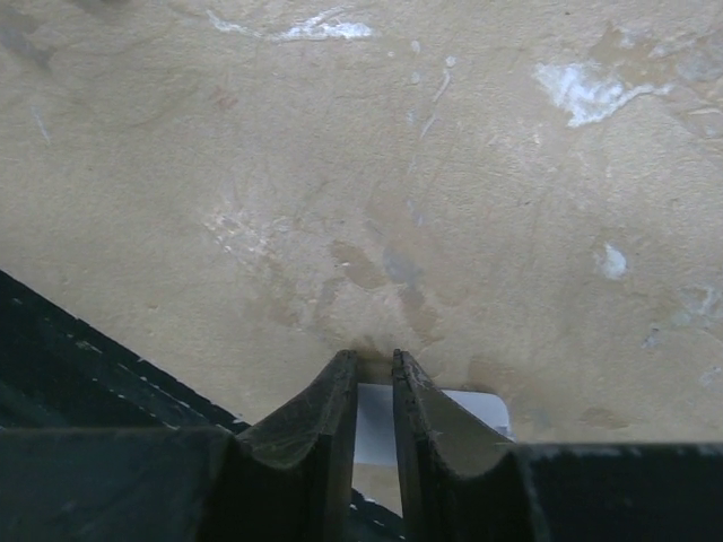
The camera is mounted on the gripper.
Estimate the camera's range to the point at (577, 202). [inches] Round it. 5
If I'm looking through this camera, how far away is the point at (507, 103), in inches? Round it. 5
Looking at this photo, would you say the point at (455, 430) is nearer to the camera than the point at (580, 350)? Yes
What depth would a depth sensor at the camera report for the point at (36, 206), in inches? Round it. 6
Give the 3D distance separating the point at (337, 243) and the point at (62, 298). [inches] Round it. 4
